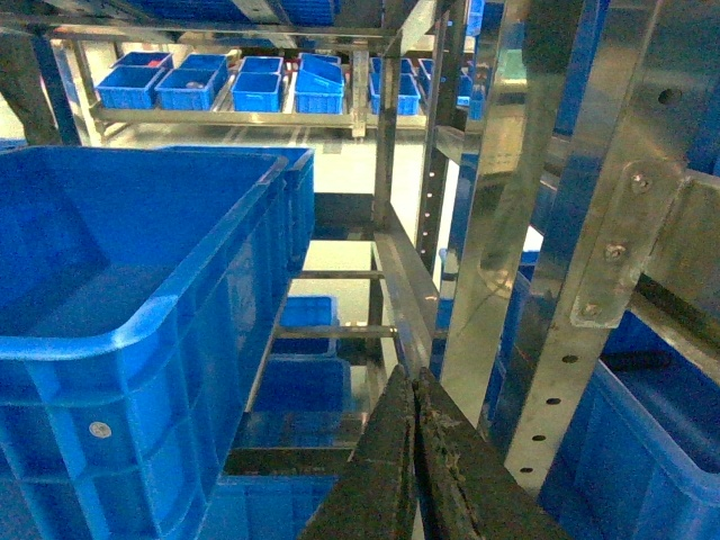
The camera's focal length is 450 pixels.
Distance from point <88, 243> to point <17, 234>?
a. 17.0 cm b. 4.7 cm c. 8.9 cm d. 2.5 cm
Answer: c
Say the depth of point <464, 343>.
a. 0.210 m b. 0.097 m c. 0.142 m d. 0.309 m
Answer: d
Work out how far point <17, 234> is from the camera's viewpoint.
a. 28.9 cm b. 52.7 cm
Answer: b
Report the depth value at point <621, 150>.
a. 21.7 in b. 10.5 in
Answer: b
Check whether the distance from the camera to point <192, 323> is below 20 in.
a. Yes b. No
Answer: a
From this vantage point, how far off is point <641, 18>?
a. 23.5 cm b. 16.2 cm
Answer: a
